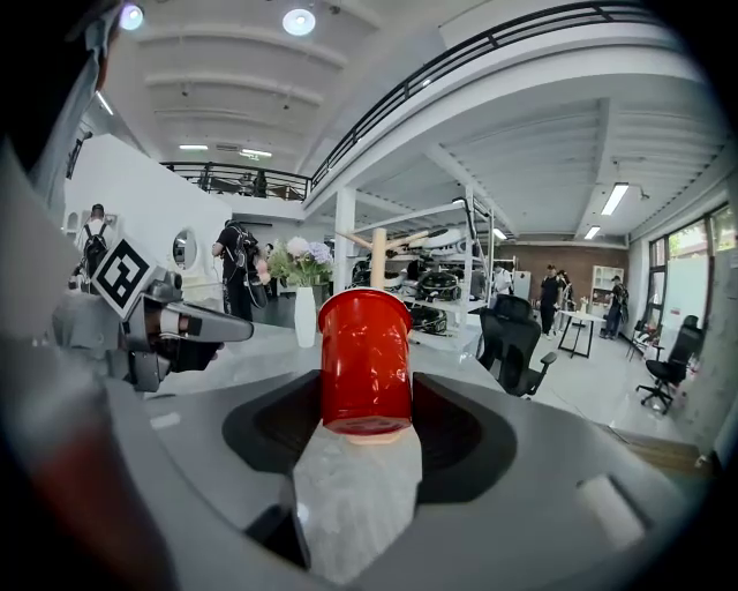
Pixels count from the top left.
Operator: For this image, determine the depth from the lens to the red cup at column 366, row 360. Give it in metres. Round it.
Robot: 0.09 metres
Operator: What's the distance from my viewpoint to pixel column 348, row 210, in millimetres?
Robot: 2741 millimetres
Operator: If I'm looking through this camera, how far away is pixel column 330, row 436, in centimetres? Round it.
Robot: 24 centimetres
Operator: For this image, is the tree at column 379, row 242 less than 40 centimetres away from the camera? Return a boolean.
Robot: true
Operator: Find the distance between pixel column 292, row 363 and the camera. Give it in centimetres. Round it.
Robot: 46 centimetres
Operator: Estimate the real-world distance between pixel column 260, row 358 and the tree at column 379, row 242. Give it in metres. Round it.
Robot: 0.50 metres
